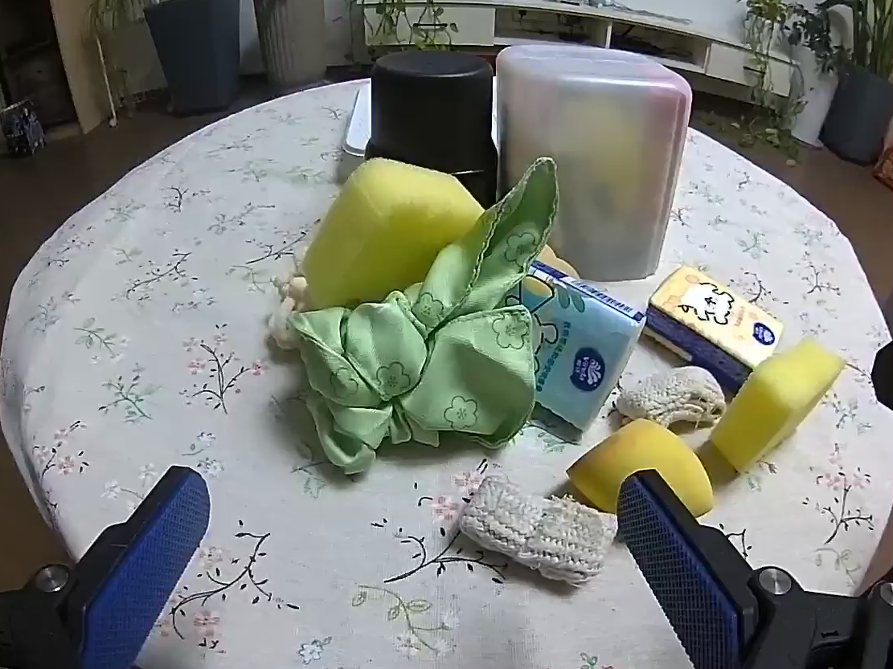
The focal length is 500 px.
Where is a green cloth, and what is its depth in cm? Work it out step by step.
Position in the image: (416, 365)
Endpoints: (422, 282), (516, 431)
Apparent size = √((516 − 422)² + (431 − 282)²) = 176 px
Actual size ≈ 6.9 cm
Distance from the camera = focal length × actual size ÷ apparent size = 500 × 6.9 ÷ 176 = 19.6 cm
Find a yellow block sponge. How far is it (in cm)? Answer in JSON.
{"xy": [395, 216], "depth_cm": 17.7}
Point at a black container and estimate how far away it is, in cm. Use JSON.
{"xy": [430, 99], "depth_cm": 23.6}
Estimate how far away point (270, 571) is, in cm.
16.4
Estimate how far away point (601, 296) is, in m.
0.195
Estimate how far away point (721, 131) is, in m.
1.734
